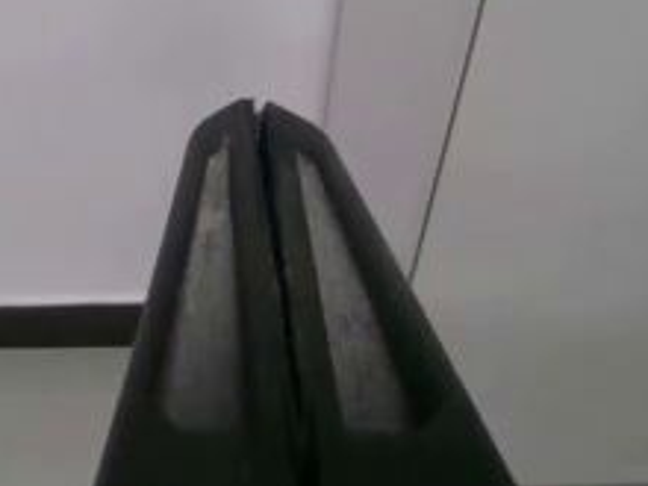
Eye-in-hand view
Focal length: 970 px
Pixel (51, 136) sits deeper in the scene than pixel (460, 251), by 22.8 cm.
From the lens, pixel (490, 207) is about 65.5 cm away.
Pixel (278, 66) lies at roughly 89.4 cm from the camera.
